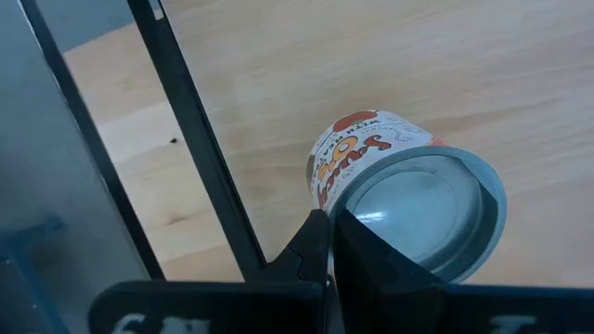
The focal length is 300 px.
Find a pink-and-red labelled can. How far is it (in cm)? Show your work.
Position in the image: (419, 189)
Edge pixels: (316, 142), (498, 238)
Span in the image = √((498 − 316)² + (238 − 142)²) = 206 px
Physical span ≈ 8.1 cm
Depth = focal length × physical span ÷ span in the image = 300 × 8.1 ÷ 206 = 11.8 cm
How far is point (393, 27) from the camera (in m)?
0.172
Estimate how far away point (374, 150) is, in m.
0.105
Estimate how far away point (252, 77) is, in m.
0.187
